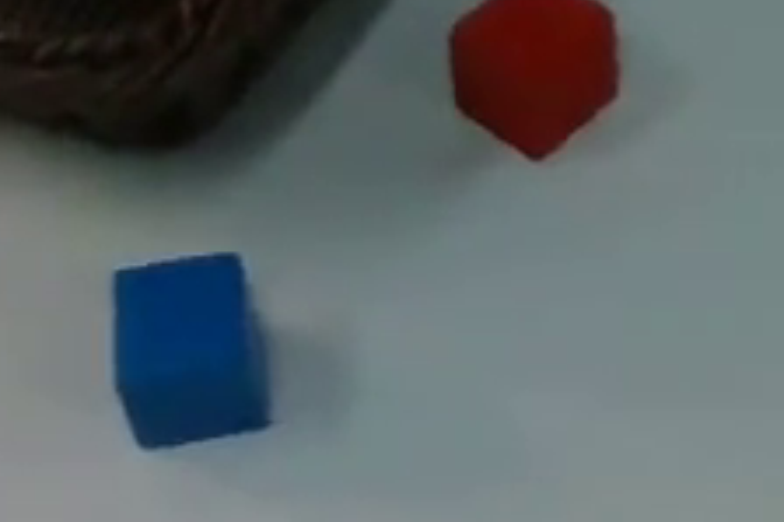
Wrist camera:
Input: What's the minimum gripper opening that fits around the small blue block at (183, 352)?
Output: 3.3 cm
Input: What gripper opening do I need for the red block at (530, 61)?
Output: 4.1 cm
Input: what's the real distance the small blue block at (183, 352) to the red block at (530, 61)
Output: 10.9 cm
